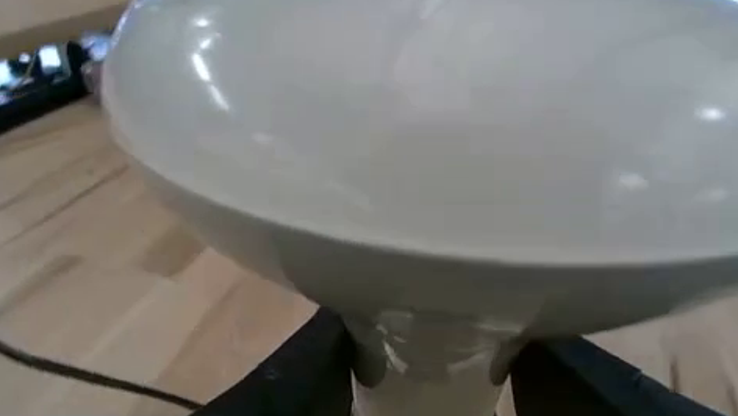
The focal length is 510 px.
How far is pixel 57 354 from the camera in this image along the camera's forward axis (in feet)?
0.931

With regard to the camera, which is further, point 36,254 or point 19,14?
point 19,14

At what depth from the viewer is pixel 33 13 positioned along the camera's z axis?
24.60 inches

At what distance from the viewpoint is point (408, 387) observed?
88mm

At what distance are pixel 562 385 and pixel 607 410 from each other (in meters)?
0.012

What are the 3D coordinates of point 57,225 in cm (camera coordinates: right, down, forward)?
(-24.0, 1.4, 38.9)

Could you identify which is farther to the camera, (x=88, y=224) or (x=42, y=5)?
(x=42, y=5)

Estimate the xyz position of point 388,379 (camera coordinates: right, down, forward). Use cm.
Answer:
(0.4, 3.1, 8.9)

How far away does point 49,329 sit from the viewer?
298mm

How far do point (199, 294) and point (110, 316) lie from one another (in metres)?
0.055

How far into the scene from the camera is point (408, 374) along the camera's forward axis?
0.085 meters

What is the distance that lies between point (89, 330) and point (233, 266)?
10.0 cm

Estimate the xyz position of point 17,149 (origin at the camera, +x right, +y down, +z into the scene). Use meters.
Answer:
(-0.335, -0.056, 0.487)

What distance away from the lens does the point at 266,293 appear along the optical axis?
343 mm

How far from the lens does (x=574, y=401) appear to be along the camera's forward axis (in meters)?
0.069

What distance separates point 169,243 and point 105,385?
13.3cm

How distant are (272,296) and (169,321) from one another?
2.62 inches

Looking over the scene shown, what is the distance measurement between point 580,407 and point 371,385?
0.130ft

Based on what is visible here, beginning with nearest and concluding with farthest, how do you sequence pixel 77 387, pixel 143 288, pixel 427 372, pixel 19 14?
pixel 427 372 < pixel 77 387 < pixel 143 288 < pixel 19 14

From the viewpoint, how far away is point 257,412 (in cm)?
6.1

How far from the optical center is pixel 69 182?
444mm

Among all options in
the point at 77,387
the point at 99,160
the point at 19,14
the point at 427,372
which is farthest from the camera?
the point at 19,14

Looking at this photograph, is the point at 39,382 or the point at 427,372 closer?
the point at 427,372
